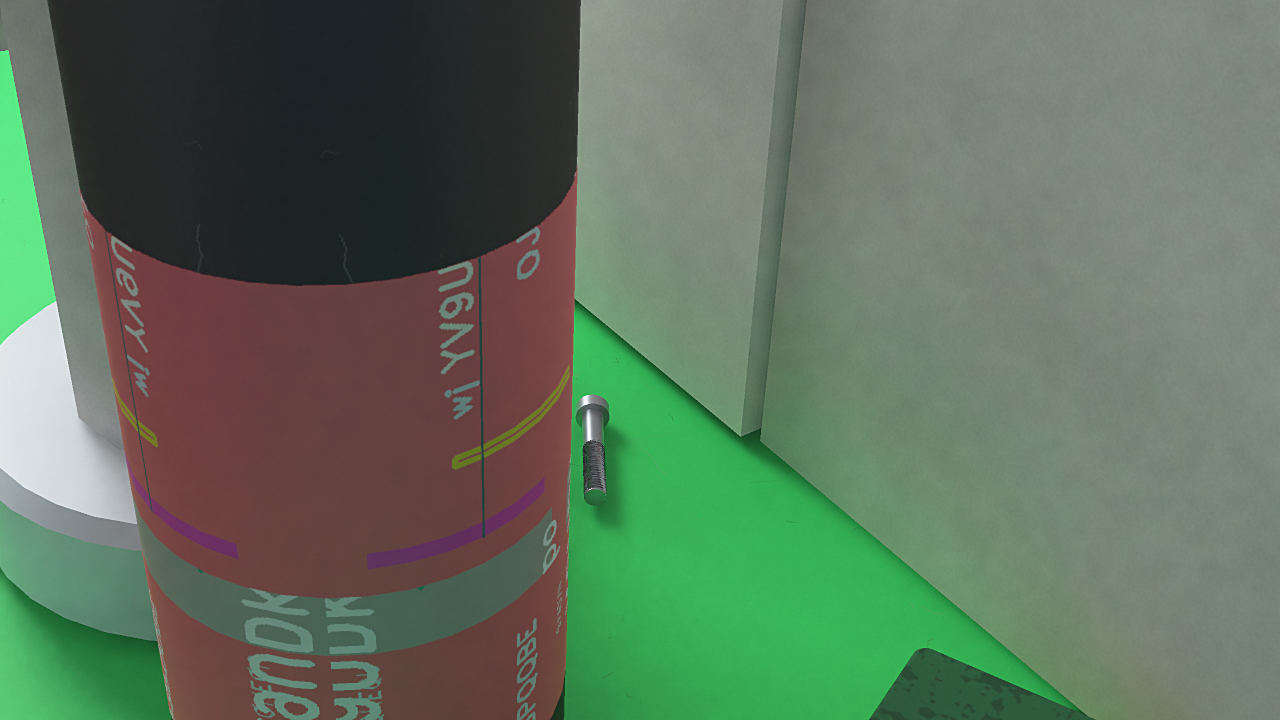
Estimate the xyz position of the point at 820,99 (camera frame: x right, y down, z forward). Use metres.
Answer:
(0.042, -0.061, 0.379)

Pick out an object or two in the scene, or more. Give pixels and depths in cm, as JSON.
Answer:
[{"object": "bolt", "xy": [593, 446], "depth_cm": 42.9}]

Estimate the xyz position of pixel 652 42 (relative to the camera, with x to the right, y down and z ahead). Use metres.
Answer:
(0.003, -0.082, 0.418)

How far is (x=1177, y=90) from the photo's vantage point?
0.294 m

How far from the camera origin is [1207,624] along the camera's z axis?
326 millimetres

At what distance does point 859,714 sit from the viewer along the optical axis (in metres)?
0.364

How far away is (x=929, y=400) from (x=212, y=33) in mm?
219

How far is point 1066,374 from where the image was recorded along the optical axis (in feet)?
1.110

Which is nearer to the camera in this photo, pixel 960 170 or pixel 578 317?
pixel 960 170

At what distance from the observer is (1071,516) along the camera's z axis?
1.148 ft

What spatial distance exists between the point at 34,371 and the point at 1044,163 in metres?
0.245

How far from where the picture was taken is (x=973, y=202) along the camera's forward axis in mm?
346

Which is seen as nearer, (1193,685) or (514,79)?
(514,79)

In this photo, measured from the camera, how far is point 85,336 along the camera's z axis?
0.362 m

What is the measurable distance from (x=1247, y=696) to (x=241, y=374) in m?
0.210

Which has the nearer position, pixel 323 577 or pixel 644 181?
pixel 323 577

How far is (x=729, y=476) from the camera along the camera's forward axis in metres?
0.433

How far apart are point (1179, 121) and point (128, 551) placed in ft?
0.766
